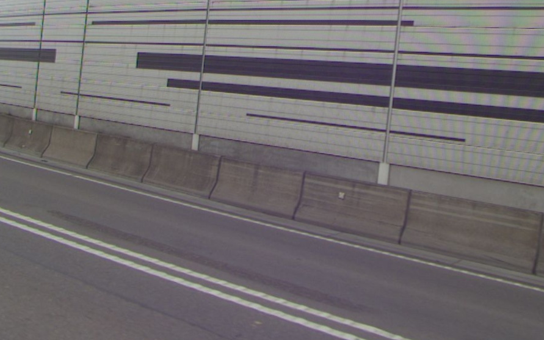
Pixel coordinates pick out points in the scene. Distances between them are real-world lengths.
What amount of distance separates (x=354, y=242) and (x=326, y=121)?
11.1ft

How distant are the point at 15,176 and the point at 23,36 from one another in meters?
9.78

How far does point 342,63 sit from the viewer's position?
11.8m

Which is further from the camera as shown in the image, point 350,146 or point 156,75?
point 156,75

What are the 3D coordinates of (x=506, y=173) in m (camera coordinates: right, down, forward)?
(3.97, 0.05, 9.98)

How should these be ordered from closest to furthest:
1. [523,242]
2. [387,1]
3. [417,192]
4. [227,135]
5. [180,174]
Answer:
[523,242] < [417,192] < [387,1] < [180,174] < [227,135]

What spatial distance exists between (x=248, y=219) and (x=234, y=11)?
215 inches

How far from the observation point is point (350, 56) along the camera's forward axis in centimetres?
1166

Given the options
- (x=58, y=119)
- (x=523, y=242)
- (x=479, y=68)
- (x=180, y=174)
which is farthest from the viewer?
(x=58, y=119)

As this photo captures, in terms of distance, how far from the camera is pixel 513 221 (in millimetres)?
8591

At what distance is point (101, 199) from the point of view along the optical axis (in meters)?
10.2

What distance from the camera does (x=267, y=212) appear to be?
10884 millimetres

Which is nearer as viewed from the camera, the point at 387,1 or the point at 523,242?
the point at 523,242

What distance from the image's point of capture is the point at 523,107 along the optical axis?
9789mm

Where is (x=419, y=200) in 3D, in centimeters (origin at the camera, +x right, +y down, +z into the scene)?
(233, 46, 937)

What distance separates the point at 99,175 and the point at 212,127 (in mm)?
2668

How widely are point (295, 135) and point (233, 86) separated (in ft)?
6.82

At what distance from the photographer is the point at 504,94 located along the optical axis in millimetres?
9930

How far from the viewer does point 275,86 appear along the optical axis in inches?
506

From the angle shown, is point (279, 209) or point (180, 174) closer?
point (279, 209)

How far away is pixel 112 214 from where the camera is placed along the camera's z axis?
897 centimetres

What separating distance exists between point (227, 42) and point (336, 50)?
2.98 meters

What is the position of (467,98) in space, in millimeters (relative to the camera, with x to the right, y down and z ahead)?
(3435, -1201, 10309)
